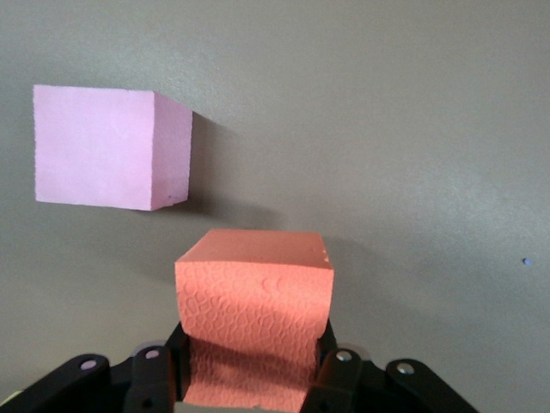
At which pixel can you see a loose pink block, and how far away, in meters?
(112, 146), 0.166 meters

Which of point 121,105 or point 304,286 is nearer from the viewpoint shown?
point 304,286

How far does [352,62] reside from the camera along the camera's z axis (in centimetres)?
21.0

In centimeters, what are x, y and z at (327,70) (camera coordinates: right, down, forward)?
(3.2, -8.9, 21.2)

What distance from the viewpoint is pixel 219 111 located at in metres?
0.22

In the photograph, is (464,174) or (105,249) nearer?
(464,174)

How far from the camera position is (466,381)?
23.6 cm

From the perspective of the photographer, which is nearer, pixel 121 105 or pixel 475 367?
pixel 121 105

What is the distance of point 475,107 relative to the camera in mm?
210

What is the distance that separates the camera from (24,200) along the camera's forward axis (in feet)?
0.77

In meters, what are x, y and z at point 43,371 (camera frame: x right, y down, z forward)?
(-0.180, 0.123, 0.253)

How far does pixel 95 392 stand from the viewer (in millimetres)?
102

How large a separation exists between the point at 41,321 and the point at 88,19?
217 mm

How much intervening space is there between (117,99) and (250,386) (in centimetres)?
14.5

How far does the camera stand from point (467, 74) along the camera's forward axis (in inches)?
8.17

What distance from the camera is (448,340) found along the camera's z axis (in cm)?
23.3

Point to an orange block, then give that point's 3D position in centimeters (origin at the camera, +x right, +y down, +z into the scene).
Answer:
(256, 323), at (-0.8, 4.3, 12.5)

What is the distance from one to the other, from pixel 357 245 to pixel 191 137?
0.13 m

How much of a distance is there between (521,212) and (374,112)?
0.12 meters
